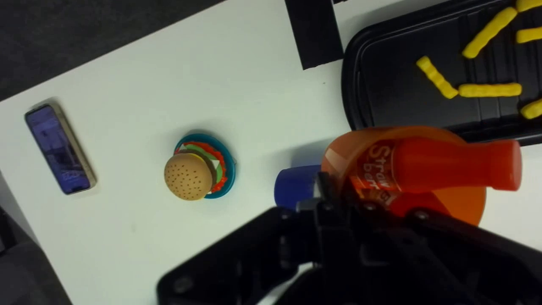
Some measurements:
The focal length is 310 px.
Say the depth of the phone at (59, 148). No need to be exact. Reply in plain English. Roughly 51 centimetres.
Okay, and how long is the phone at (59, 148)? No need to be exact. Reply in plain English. 15 centimetres, roughly.
